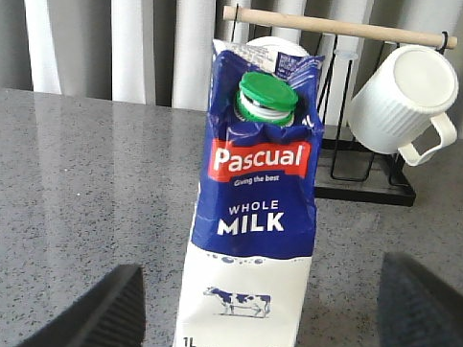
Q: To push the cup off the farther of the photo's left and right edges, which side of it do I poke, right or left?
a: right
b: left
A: a
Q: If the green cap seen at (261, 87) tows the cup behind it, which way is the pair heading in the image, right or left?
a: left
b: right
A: a
